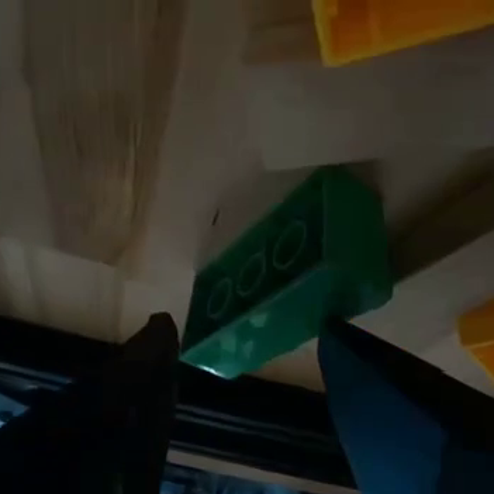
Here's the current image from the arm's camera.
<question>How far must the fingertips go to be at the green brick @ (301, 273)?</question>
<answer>Approx. 1.8 cm</answer>
